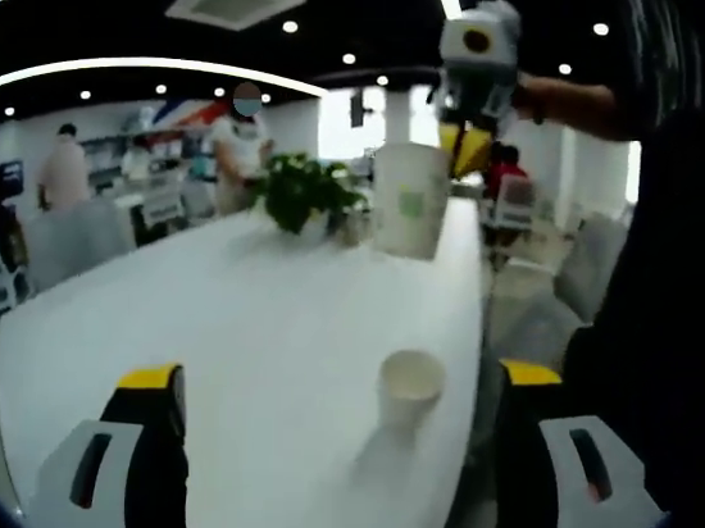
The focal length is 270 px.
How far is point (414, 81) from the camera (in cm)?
468.3
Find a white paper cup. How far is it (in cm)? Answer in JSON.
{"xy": [413, 185], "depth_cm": 18.3}
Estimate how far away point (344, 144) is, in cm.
566.0
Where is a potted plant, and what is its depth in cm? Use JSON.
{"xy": [301, 191], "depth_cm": 78.4}
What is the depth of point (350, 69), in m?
4.482
